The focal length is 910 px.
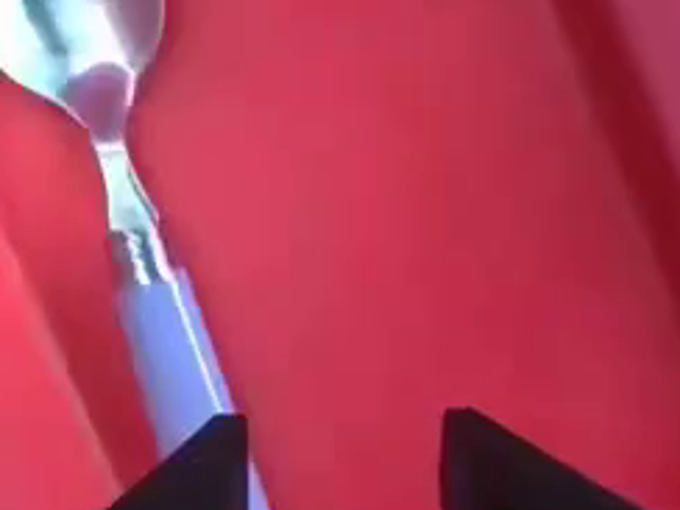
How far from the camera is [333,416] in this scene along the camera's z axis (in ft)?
0.56

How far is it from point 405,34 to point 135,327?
73mm

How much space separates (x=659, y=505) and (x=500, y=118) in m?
0.08

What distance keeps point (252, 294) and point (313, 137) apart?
0.03 m

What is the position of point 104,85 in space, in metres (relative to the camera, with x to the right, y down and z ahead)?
(-0.041, -0.030, 0.157)

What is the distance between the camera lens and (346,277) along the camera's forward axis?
0.17 metres

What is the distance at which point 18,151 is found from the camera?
0.16 meters

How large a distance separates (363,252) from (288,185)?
0.062 ft

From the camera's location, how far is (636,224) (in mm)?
178

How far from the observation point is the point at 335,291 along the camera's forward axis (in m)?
0.17

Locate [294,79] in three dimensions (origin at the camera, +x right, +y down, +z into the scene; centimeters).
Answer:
(-0.9, -3.2, 16.9)

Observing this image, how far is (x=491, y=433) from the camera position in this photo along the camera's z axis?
9.8cm

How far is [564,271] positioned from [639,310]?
1.7 centimetres

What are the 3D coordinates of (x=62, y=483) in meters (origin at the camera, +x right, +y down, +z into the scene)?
(-0.052, 0.043, 0.164)

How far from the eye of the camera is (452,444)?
3.87 inches

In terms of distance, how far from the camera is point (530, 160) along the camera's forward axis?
17.6cm

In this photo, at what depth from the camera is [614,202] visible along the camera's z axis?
178 mm

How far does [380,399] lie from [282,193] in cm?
4.3
